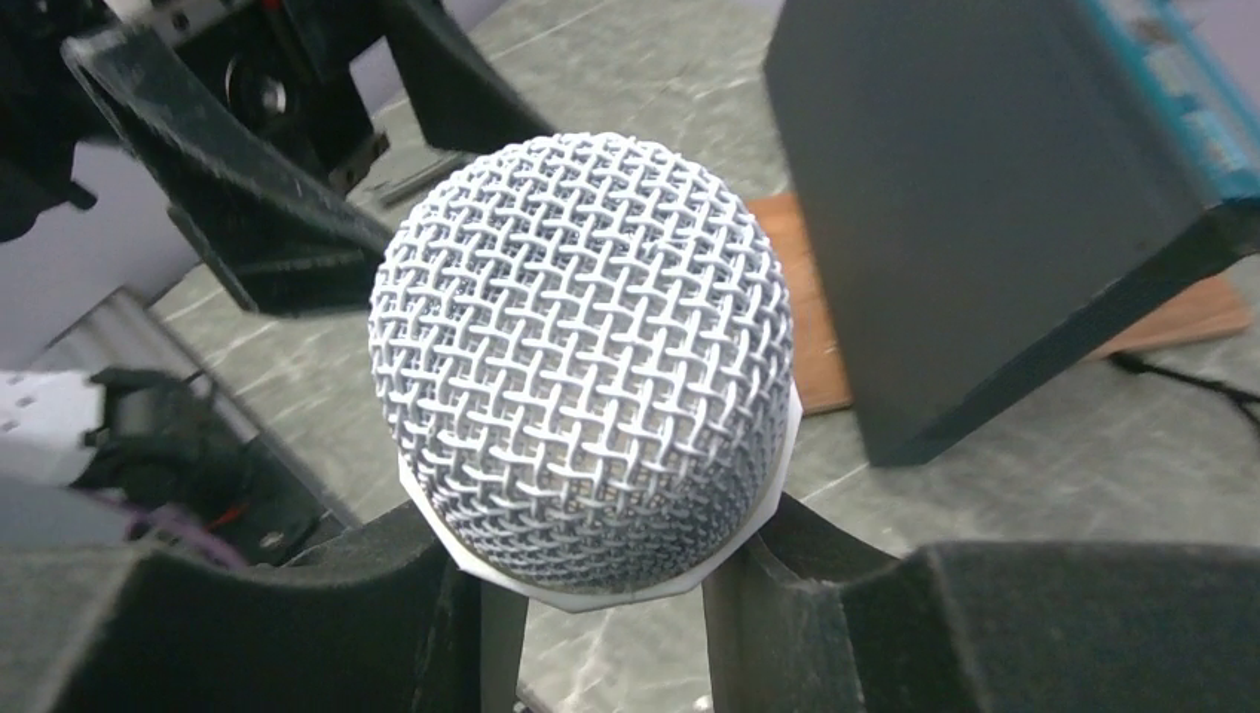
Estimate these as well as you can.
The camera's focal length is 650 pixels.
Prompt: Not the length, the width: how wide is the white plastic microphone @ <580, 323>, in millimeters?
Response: around 45 mm

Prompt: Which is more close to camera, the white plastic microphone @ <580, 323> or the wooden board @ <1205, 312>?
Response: the white plastic microphone

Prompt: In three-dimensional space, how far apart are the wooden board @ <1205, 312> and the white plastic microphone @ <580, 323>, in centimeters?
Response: around 63.7 cm

